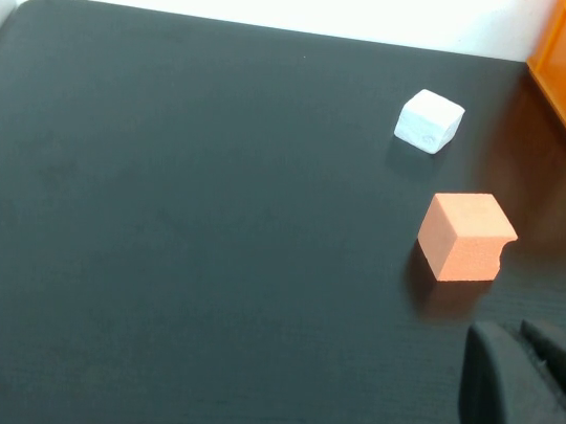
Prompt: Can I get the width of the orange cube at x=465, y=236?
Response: Close to 60 millimeters.

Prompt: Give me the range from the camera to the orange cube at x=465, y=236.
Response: Depth: 354 millimeters.

